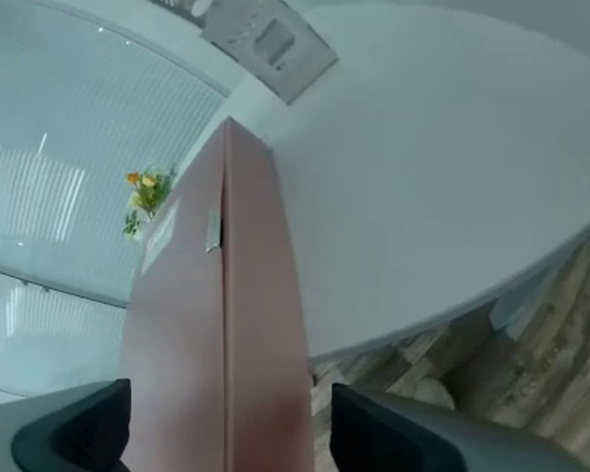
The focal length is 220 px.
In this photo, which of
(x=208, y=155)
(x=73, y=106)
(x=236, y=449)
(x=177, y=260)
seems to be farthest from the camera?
(x=73, y=106)

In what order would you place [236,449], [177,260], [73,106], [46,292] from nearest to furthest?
[236,449] → [177,260] → [73,106] → [46,292]

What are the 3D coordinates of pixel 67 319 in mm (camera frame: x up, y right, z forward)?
(-389, -1089, 660)

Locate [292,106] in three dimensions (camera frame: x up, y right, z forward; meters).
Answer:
(0.161, 0.004, 0.270)

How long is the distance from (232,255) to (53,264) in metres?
1.077

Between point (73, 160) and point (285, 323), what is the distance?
3.158ft

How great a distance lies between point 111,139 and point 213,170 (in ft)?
2.628

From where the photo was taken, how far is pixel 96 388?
0.042m

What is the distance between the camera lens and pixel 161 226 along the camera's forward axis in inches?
6.46

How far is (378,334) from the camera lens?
4.58 inches

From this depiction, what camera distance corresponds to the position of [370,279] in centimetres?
13.3

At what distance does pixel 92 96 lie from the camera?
0.525 metres

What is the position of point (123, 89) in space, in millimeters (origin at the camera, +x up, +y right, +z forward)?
(567, -567, 583)

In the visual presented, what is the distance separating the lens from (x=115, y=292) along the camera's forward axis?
0.805m

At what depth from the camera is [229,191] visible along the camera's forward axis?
0.150m

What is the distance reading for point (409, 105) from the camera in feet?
0.536

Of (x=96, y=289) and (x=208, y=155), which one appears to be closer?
(x=208, y=155)

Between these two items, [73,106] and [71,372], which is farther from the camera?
[71,372]

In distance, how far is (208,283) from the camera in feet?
0.341

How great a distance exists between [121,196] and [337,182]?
89.5 centimetres

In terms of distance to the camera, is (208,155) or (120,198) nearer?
(208,155)

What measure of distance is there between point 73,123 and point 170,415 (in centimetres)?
98.0

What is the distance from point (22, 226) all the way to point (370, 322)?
1148 millimetres
